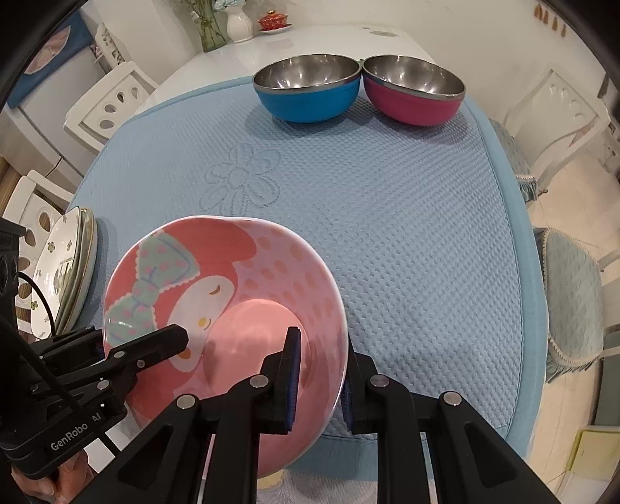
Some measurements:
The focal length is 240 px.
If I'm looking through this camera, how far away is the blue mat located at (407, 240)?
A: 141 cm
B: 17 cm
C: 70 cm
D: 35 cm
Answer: B
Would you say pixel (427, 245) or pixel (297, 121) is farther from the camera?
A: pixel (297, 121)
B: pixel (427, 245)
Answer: A
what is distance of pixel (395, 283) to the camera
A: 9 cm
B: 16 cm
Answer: B
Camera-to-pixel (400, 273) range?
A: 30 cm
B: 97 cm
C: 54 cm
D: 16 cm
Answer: D
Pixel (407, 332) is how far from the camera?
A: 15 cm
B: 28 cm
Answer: A
